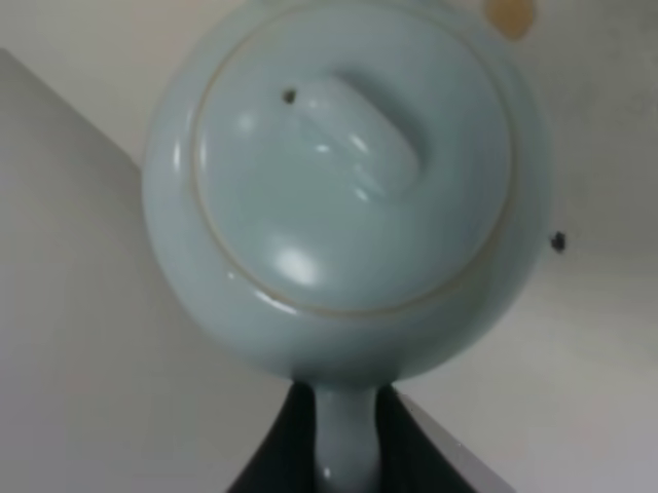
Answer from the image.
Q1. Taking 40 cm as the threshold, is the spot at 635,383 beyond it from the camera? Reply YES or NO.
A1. NO.

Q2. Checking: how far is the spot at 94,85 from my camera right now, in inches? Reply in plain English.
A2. The distance between the lens and the spot at 94,85 is 17.0 in.

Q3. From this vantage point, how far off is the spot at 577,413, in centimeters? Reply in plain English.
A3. The spot at 577,413 sits 30.2 cm from the camera.

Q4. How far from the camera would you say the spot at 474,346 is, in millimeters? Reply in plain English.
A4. The spot at 474,346 lies at roughly 323 mm from the camera.

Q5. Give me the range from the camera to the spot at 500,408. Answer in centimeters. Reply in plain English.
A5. In camera coordinates, the spot at 500,408 has a depth of 34.6 cm.

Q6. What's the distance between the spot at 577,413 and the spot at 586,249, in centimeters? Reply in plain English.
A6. Taking depth into account, the spot at 577,413 and the spot at 586,249 are 11.0 cm apart.

